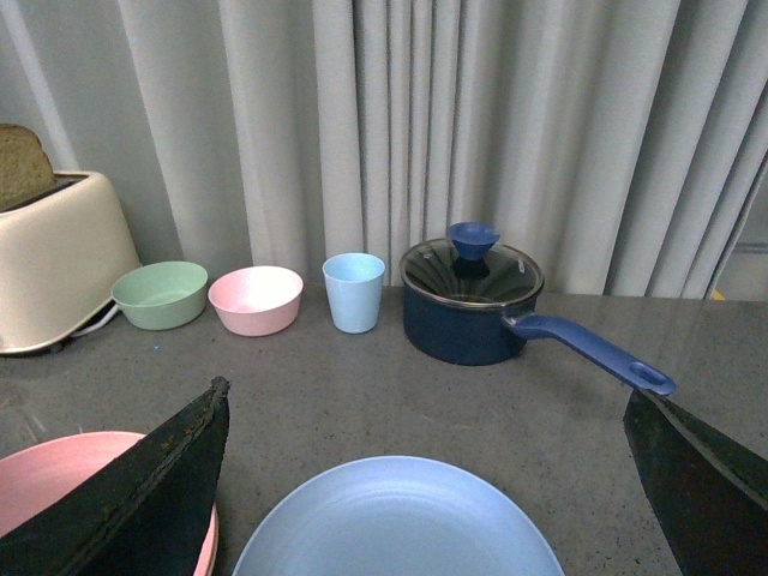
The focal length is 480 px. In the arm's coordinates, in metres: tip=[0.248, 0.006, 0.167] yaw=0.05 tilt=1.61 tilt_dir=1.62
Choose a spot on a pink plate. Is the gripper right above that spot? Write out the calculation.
Pink plate: at (60, 474)
Where the gripper would land: below the image
Error right in the image ~ -0.282 m
Error up in the image ~ 0.196 m
Image right, in the arm's axes = (cos(yaw), sin(yaw)) = (cos(0.05), sin(0.05)) = (0.999, 0.050)
Image up, in the arm's axes = (-sin(yaw), cos(yaw)) = (-0.050, 0.999)
Move = error right * image right + error up * image up = -0.282 * (0.999, 0.050) + 0.196 * (-0.050, 0.999) = (-0.292, 0.182) m
Goal = tip + move = (0.248, 0.006) + (-0.292, 0.182) = (-0.044, 0.188) m
Length of the move = sqrt((-0.292)**2 + 0.182**2) = 0.344 m
Lined up (within 0.02 m)? 0.344 >= 0.02, so no
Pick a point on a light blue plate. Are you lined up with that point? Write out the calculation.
Light blue plate: at (396, 522)
Where the gripper would land: below the image
Error right in the image ~ -0.006 m
Error up in the image ~ 0.166 m
Image right, in the arm's axes = (cos(yaw), sin(yaw)) = (cos(0.05), sin(0.05)) = (0.999, 0.050)
Image up, in the arm's axes = (-sin(yaw), cos(yaw)) = (-0.050, 0.999)
Move = error right * image right + error up * image up = -0.006 * (0.999, 0.050) + 0.166 * (-0.050, 0.999) = (-0.014, 0.166) m
Goal = tip + move = (0.248, 0.006) + (-0.014, 0.166) = (0.234, 0.172) m
Length of the move = sqrt((-0.014)**2 + 0.166**2) = 0.167 m
Lined up (within 0.02 m)? 0.167 >= 0.02, so no
